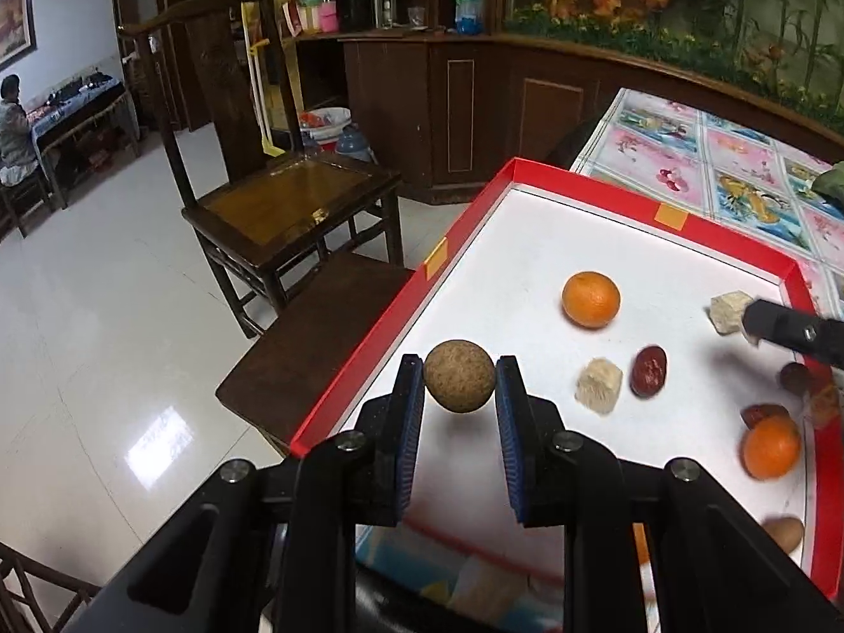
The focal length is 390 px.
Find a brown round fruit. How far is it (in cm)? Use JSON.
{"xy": [457, 367], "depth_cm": 10.8}
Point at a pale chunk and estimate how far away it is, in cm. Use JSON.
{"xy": [598, 384], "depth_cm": 15.7}
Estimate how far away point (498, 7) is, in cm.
119.9
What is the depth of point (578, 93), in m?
1.241
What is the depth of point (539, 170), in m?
0.296
